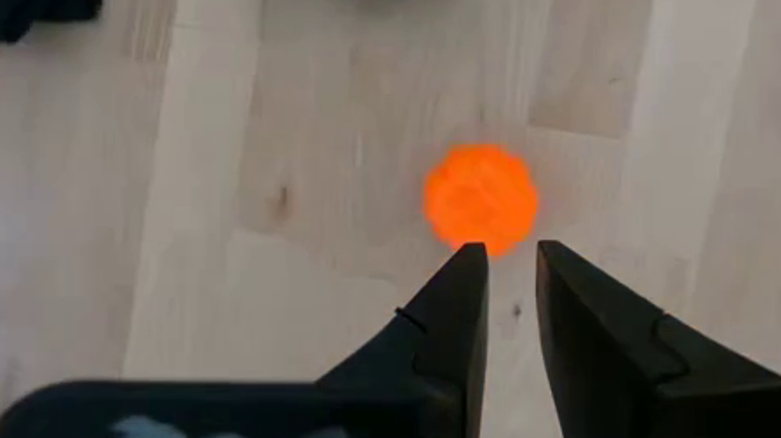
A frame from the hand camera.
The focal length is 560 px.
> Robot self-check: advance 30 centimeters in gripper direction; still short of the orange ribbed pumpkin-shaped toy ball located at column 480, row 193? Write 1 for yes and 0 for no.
0
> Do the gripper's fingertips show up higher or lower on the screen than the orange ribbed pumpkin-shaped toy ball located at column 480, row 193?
lower
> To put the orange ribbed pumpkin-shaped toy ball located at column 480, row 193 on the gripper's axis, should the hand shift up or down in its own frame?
down
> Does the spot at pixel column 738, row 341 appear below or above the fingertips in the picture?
below
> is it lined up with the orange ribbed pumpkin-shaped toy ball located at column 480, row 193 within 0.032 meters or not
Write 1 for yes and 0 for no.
0
